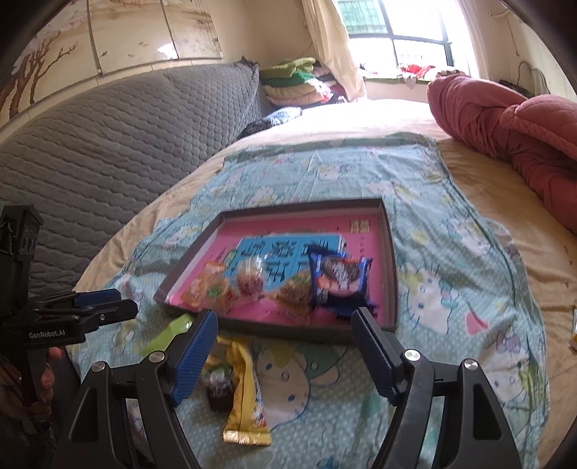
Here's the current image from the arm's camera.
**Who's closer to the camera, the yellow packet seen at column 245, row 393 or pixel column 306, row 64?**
The yellow packet seen at column 245, row 393 sits closer.

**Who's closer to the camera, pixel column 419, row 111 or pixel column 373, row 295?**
Pixel column 373, row 295 sits closer.

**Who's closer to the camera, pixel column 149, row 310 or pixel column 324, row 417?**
Pixel column 324, row 417 sits closer.

